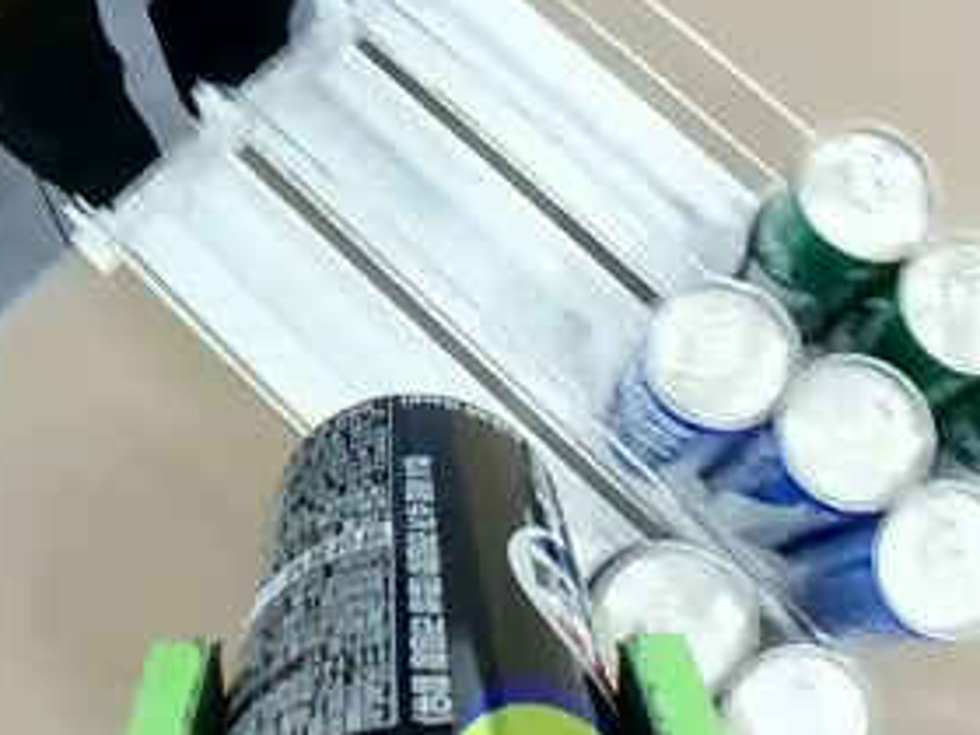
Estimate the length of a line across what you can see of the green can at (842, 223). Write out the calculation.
Real size ≈ 4.6 cm
Endpoints: (796, 177), (890, 271)
Size in pixels = √((890 − 796)² + (271 − 177)²) = 133 px
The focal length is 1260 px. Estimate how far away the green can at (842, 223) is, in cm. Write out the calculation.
Depth = focal length × real size ÷ size in pixels = 1260 × 4.6 ÷ 133 = 43.6 cm
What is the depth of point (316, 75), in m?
0.58
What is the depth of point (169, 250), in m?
0.56
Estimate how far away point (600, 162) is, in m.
0.57
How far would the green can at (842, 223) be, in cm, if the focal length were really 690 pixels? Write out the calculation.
Depth = focal length × real size ÷ size in pixels = 690 × 4.6 ÷ 133 = 23.9 cm
